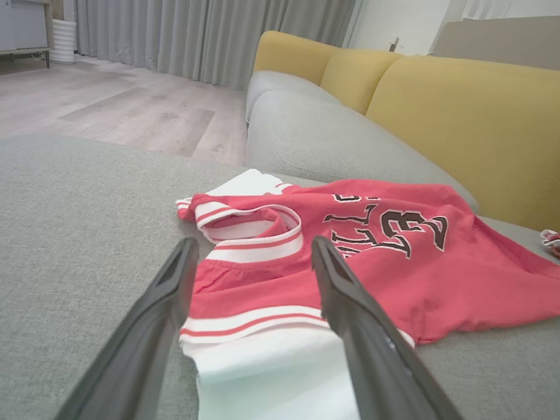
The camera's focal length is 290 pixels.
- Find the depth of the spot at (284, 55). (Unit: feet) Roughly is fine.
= 9
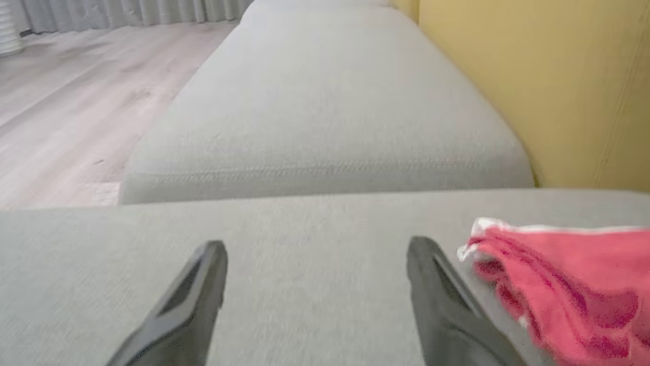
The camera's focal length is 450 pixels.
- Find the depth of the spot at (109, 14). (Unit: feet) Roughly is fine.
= 12
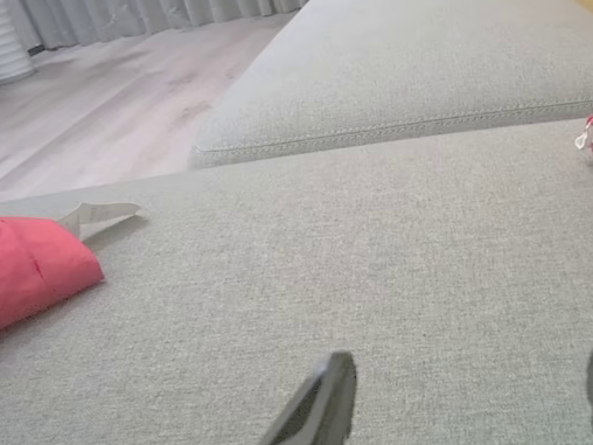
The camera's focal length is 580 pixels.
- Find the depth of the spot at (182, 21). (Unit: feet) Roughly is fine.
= 13
